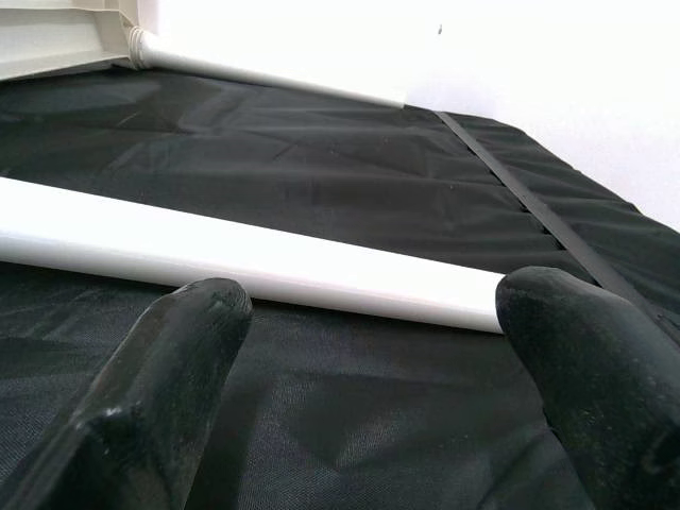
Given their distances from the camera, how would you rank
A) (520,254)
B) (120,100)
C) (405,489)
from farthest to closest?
(120,100) > (520,254) > (405,489)

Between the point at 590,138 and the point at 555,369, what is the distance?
26.68 inches

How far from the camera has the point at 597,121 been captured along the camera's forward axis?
629 mm

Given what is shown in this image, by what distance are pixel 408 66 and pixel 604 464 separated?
2.002 ft

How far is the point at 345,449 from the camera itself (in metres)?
0.128

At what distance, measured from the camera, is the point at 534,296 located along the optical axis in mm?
84

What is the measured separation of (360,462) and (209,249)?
90 millimetres

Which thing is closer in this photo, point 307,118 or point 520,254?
point 520,254

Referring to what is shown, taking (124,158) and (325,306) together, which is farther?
(124,158)

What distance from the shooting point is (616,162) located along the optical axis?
65.1 cm

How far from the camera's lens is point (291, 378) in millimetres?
147

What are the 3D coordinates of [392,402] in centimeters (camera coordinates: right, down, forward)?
(1.7, 5.2, 14.6)

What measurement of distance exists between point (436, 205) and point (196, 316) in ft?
0.777

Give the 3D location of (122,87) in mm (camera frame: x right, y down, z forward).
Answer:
(-228, -168, 447)

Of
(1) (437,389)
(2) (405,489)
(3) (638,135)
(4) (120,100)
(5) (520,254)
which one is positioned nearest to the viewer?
(2) (405,489)

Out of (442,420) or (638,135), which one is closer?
(442,420)

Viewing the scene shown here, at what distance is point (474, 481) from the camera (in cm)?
12.6

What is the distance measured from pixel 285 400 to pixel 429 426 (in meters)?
0.048

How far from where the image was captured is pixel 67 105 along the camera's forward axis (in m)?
0.347

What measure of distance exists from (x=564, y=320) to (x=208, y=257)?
0.123 metres

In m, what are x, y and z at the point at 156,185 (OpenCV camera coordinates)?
(-0.105, -0.036, 0.245)

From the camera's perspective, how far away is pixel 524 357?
0.294 feet

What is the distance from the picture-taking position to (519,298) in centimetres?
8.9
